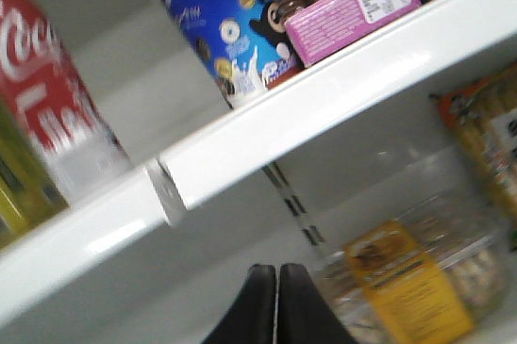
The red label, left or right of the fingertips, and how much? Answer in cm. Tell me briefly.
It's 15.8cm to the left.
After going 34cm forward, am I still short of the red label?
no
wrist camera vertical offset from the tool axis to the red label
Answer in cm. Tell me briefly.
Target offset 3.7cm up.
